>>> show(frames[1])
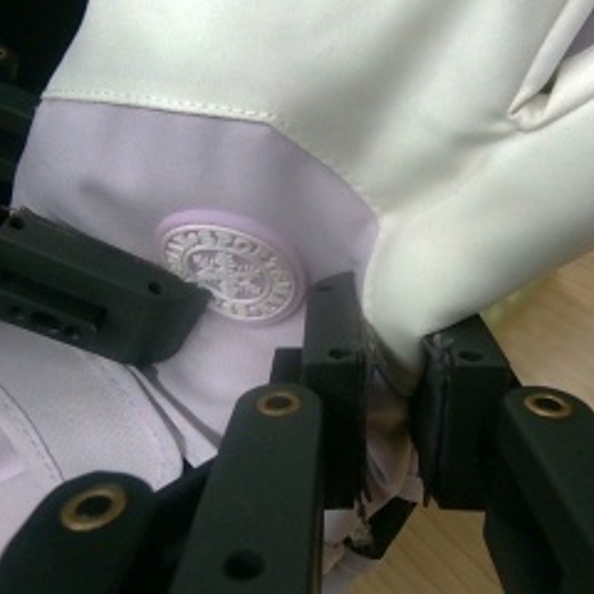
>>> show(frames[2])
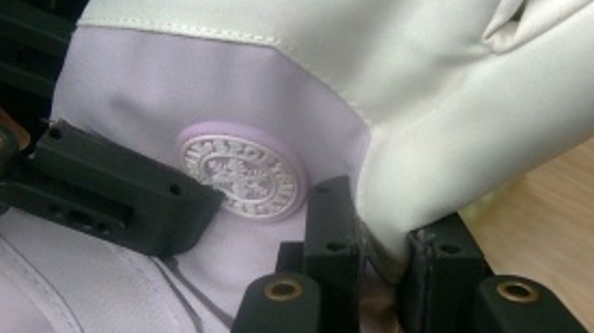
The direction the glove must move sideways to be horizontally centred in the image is left.
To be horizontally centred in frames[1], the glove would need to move left.
